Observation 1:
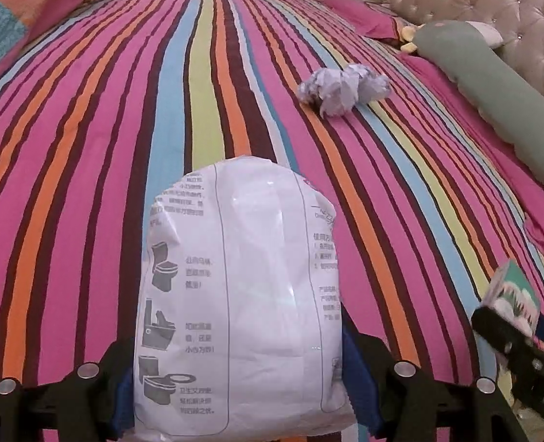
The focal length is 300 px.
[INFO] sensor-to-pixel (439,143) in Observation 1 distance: 44 cm
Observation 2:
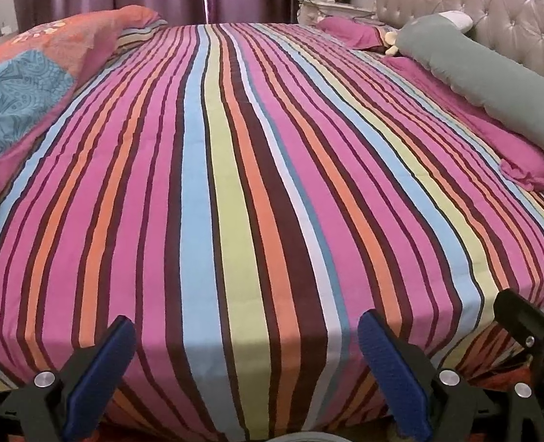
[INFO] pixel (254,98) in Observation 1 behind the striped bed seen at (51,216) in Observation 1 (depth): 16 cm
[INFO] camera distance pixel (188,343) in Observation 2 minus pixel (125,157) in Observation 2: -15 cm
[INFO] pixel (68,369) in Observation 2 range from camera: 6 cm
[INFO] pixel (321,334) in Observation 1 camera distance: 9 cm
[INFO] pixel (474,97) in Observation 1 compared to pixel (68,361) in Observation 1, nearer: pixel (68,361) in Observation 1
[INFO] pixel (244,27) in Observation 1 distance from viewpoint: 54 cm
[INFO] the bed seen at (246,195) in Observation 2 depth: 33 cm
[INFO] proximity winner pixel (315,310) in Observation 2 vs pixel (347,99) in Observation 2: pixel (315,310) in Observation 2
